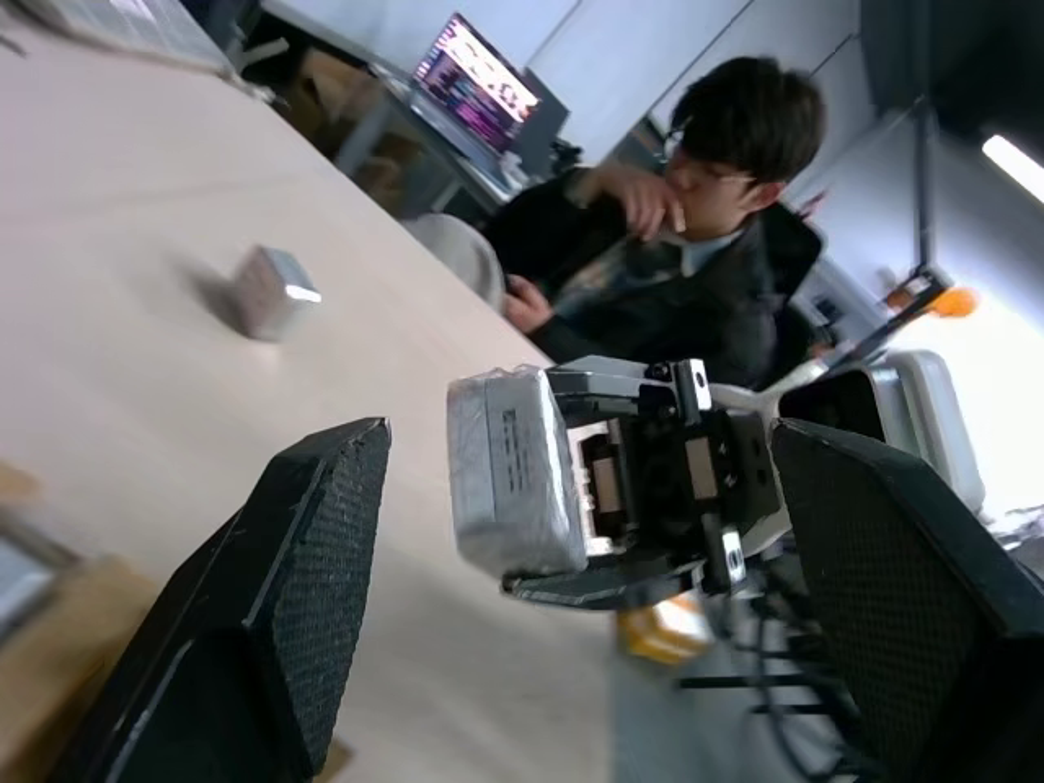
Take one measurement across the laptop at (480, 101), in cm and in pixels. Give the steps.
Actual size ≈ 29.0 cm
Endpoints: (427, 54), (517, 135)
Apparent size = √((517 − 427)² + (135 − 54)²) = 121 px
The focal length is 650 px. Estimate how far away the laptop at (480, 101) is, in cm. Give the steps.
Distance = focal length × actual size / apparent size = 650 × 29.0 / 121 = 155.8 cm
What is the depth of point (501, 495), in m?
0.135
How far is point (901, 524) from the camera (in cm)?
6.9
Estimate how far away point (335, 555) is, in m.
0.077
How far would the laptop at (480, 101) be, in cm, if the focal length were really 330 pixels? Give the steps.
Distance = focal length × actual size / apparent size = 330 × 29.0 / 121 = 79.1 cm
